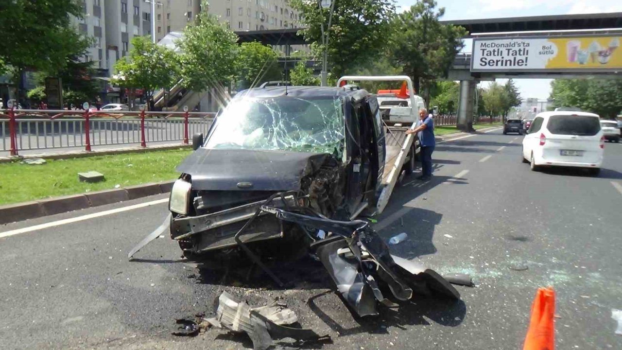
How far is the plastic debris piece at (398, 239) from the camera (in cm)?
629.1
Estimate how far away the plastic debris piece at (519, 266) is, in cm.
543.4
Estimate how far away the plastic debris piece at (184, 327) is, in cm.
373.6
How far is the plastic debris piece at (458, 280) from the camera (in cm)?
481.6
